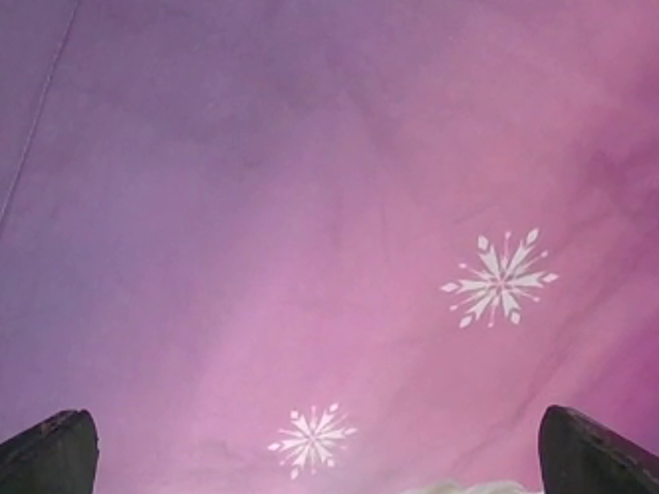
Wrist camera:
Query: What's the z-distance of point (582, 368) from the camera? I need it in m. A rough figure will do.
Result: Maybe 0.32 meters.
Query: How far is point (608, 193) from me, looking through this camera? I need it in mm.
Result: Roughly 278 millimeters.
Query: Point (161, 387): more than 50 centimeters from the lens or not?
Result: No.
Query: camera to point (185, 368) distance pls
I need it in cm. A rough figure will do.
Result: Close to 27 centimeters.
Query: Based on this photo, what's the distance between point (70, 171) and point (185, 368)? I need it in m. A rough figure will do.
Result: My estimate is 0.08 meters.
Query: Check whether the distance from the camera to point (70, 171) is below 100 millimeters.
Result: No.
